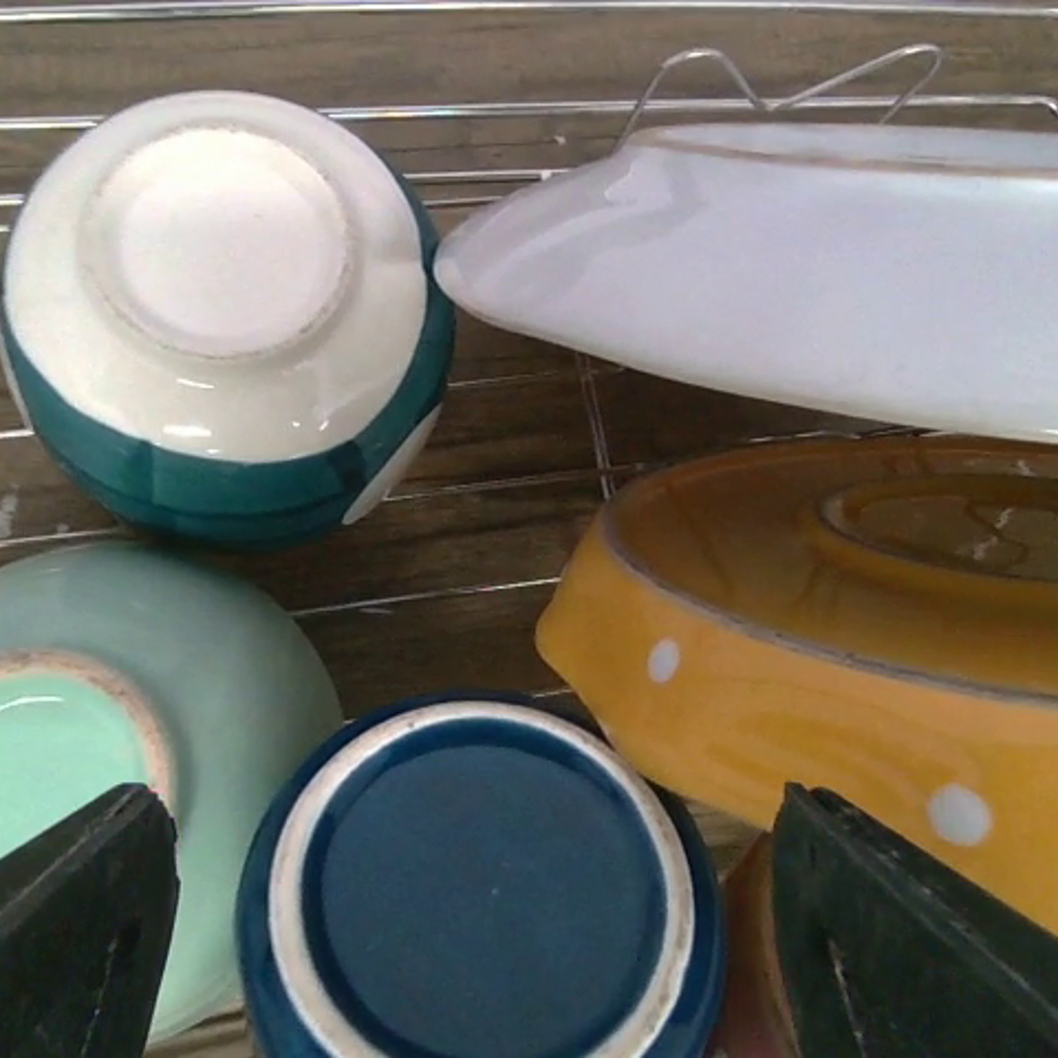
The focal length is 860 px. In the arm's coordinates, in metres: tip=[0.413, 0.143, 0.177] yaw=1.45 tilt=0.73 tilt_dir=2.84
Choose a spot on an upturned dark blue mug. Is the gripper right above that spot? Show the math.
Upturned dark blue mug: pixel (477, 878)
Spot straight below the gripper: (423, 816)
Offset right in the picture ≈ 0.009 m
Offset up in the picture ≈ -0.010 m
Picture right, in the arm's axes = (cos(yaw), sin(yaw)) = (cos(1.45), sin(1.45)) = (0.121, 0.993)
Picture up, in the arm's axes = (-sin(yaw), cos(yaw)) = (-0.993, 0.121)
Move = offset right × picture right + offset up × picture up = 0.009 × (0.121, 0.993) + (-0.010) × (-0.993, 0.121) = (0.011, 0.008) m
Target = tip + move = (0.413, 0.143) + (0.011, 0.008) = (0.424, 0.151) m
Distance to move = √(0.011² + 0.008²) = 0.014 m
Lined up (within 0.02 m)? 0.014 < 0.02, so yes
